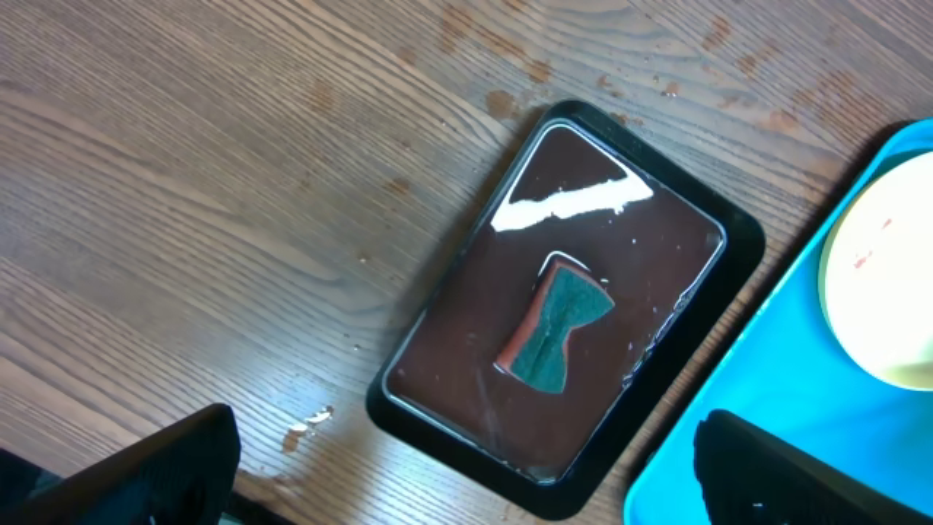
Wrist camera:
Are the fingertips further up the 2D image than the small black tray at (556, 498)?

Yes.

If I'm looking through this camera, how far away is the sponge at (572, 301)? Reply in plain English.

That's 36.7 cm.

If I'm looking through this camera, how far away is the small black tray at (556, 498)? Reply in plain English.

That's 38.3 cm.

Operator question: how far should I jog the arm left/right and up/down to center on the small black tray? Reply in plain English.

7.2 cm right and 26.8 cm down in the end effector's frame.

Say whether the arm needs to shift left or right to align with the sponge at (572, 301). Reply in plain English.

I'd say right.

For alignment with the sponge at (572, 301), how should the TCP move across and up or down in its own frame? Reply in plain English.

The alignment correction needed for the sponge at (572, 301) in the end effector's frame is 8.1 cm right and 11.6 cm down.

